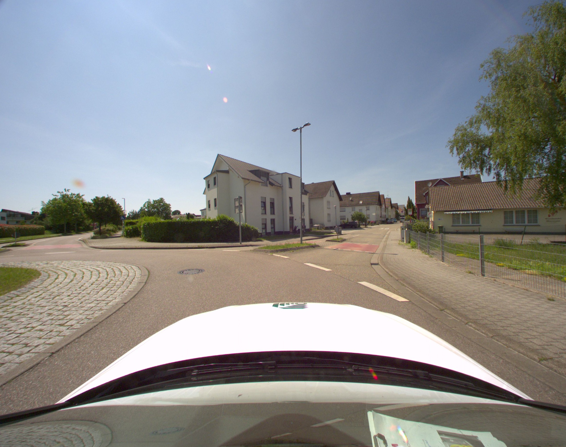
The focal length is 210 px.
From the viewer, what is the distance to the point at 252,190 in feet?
84.9

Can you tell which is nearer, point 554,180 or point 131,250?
point 554,180

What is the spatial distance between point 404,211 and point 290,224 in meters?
25.0

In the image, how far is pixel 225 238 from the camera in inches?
767

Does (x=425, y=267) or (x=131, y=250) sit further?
(x=131, y=250)

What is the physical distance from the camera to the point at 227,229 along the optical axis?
19472mm

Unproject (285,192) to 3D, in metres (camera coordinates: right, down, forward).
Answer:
(-0.22, -4.14, 29.68)

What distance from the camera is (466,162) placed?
1572cm

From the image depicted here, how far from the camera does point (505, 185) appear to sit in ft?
47.2

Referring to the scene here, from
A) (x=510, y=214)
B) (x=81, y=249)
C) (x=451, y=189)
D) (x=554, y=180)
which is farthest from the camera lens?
(x=451, y=189)

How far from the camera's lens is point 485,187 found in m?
27.8

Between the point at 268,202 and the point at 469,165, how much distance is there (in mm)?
20549

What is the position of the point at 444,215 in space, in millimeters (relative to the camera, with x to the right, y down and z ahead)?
(20075, -804, 27046)

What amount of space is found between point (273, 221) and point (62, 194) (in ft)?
168

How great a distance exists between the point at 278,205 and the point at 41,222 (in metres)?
84.8

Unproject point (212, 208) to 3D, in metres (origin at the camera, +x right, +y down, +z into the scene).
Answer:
(-10.17, -1.78, 28.84)

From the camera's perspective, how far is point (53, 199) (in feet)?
151

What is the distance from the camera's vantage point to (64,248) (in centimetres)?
1797

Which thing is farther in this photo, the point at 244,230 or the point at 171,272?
the point at 244,230

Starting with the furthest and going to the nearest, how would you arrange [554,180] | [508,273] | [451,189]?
[451,189], [554,180], [508,273]

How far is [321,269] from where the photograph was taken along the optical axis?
23.3 ft

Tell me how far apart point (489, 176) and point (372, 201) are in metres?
59.0

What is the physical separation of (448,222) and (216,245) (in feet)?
92.0
